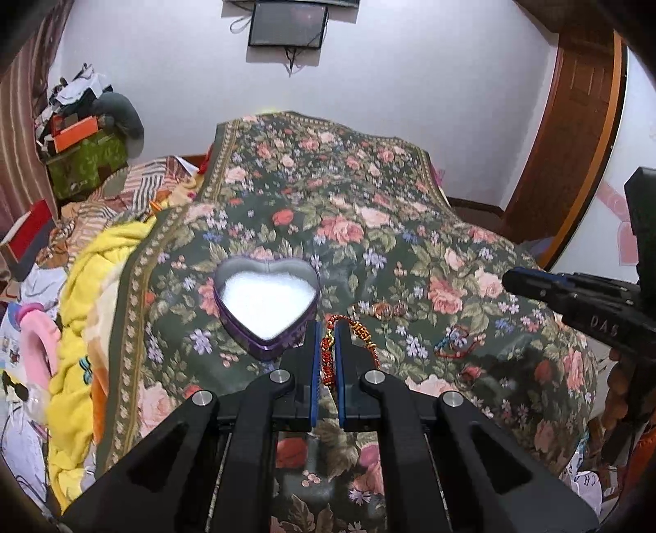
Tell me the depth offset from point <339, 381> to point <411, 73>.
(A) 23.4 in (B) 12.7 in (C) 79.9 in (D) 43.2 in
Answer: (D)
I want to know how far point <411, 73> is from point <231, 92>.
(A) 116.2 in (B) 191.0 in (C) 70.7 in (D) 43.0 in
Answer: (D)
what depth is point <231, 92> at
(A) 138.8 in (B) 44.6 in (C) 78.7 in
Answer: (B)
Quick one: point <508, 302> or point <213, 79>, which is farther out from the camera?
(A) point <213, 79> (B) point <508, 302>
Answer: (A)
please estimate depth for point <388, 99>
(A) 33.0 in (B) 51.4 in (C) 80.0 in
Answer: (B)
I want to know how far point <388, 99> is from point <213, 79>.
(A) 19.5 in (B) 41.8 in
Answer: (B)
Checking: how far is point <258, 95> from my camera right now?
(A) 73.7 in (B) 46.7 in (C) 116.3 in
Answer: (B)
